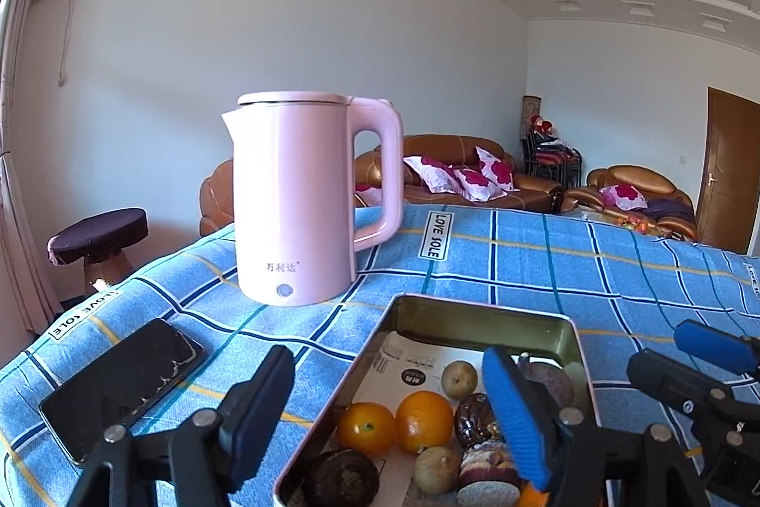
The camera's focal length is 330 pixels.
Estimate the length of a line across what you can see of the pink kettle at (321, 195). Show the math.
Real size ≈ 18.2 cm
Endpoints: (233, 204), (404, 187)
Apparent size = √((404 - 233)² + (204 - 187)²) = 172 px
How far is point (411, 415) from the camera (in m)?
0.174
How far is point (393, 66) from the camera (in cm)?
252.4
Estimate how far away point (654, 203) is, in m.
2.584
